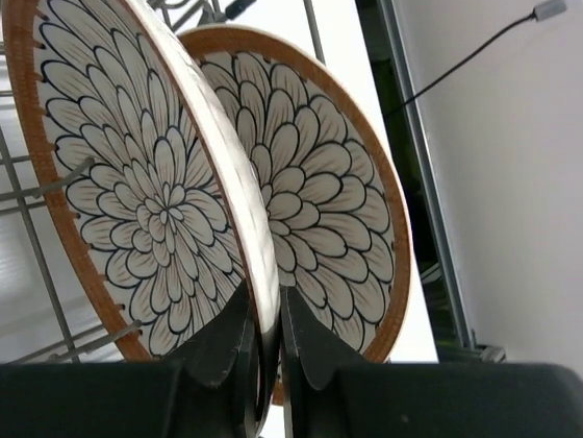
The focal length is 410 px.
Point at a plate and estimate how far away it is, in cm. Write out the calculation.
Position in the image: (332, 194)
Endpoints: (257, 31), (389, 350)
Apparent size = sqrt((389 - 257)**2 + (350 - 31)**2) = 345 px
Actual size ~ 15.2 cm
Depth = focal length * actual size / apparent size = 410 * 15.2 / 345 = 18.1 cm
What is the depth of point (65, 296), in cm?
28.2
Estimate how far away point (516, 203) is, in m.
0.659
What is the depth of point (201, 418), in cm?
4.8
